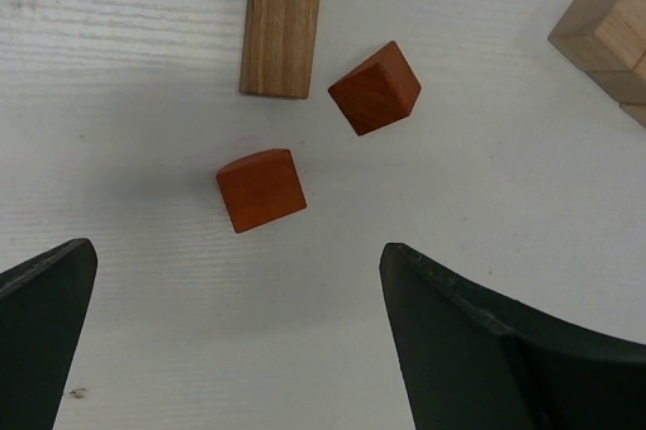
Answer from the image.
Looking down the gripper's axis, the fingertips are behind the darker reddish-brown block at <259, 186> by 64 millimeters.
For the fingers to line up with the darker reddish-brown block at <259, 186>, the hand should shift 7 millimeters to the right.
